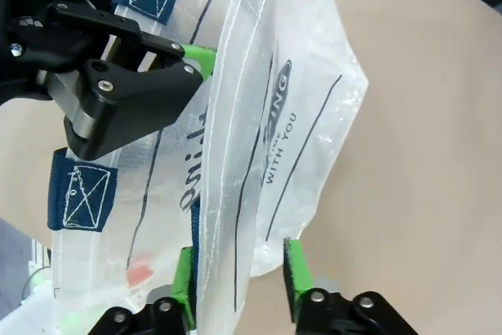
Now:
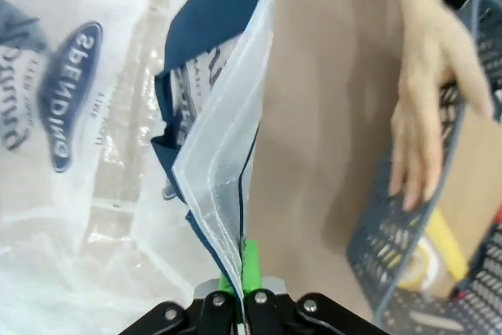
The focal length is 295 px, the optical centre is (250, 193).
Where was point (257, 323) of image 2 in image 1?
on the gripper
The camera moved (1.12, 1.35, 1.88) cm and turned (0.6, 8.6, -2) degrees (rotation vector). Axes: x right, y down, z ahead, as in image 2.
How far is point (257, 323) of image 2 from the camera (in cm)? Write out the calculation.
Match in image 1: it moves with the camera, so can't triangulate
Depth ≈ 8.9 cm
